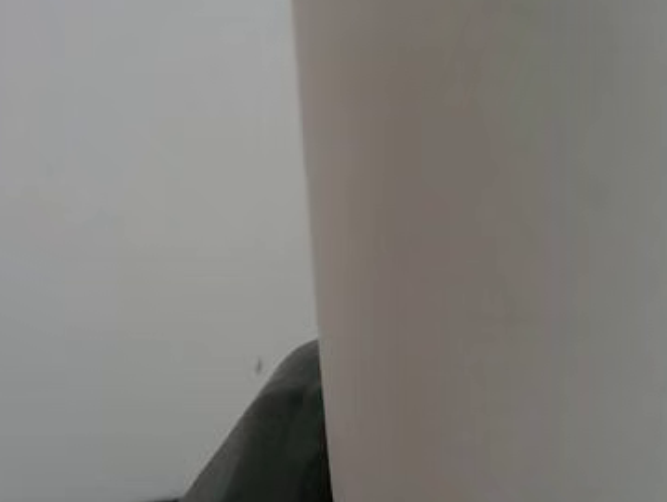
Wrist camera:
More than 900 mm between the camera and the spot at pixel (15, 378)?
No
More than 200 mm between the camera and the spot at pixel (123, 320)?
Yes
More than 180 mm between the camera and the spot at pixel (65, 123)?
Yes
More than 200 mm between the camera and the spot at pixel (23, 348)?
Yes
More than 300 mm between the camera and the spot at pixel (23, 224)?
Yes
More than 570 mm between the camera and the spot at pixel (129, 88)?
No
